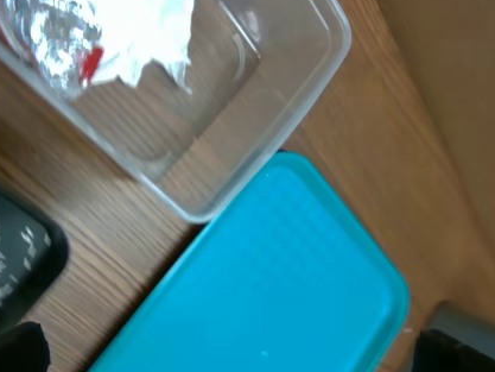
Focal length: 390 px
The axial distance from the jaws to the teal tray at pixel (255,338) is 226 mm.
Lining my fingers up with the teal tray at pixel (255,338) takes a sideways move of 25 mm to the right.
For alignment with the black tray at pixel (31,271), the direction of travel is left.
Moving straight along its axis, the tool tip reaches the level of the black tray at pixel (31,271) after 164 mm.
